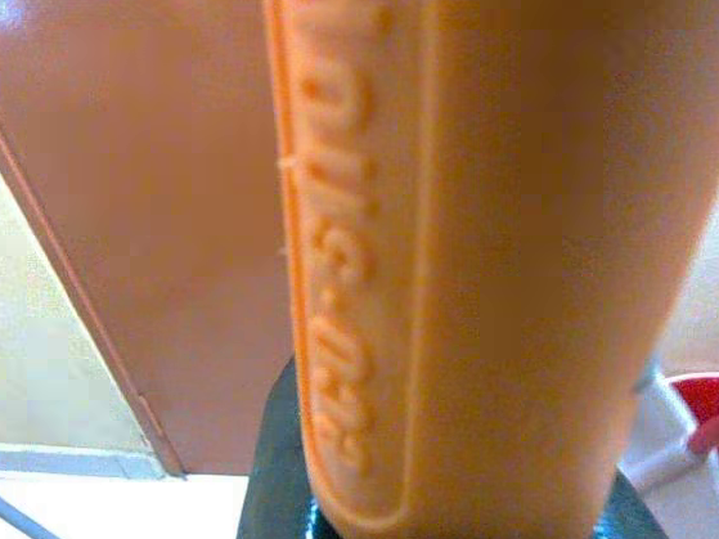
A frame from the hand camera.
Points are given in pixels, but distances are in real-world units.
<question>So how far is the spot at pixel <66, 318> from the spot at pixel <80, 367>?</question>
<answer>12.0 cm.</answer>
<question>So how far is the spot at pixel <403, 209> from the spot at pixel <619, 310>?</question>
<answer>2.3 cm.</answer>
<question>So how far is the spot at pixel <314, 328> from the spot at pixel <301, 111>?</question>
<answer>2.5 cm.</answer>
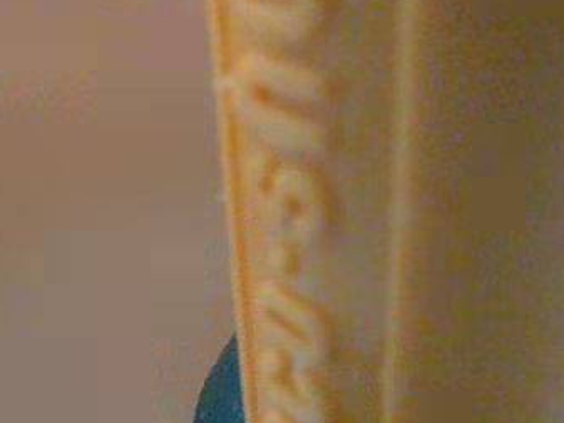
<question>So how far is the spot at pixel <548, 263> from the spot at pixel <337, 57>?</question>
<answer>2.1 cm.</answer>
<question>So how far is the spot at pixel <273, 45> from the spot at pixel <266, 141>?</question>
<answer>0.8 cm.</answer>
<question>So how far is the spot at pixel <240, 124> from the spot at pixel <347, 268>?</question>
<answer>1.5 cm.</answer>
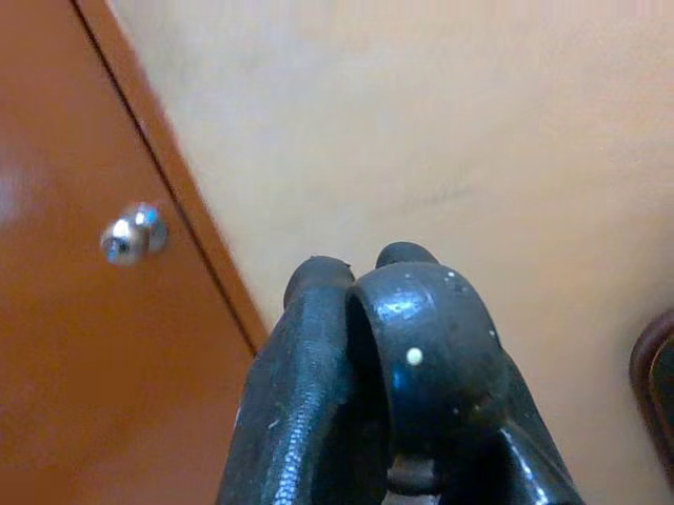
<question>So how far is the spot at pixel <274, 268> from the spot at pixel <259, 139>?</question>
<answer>15.3 cm.</answer>
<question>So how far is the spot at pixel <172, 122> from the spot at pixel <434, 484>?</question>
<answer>47.9 cm.</answer>
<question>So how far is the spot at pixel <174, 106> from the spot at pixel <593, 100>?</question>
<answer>42.2 cm.</answer>
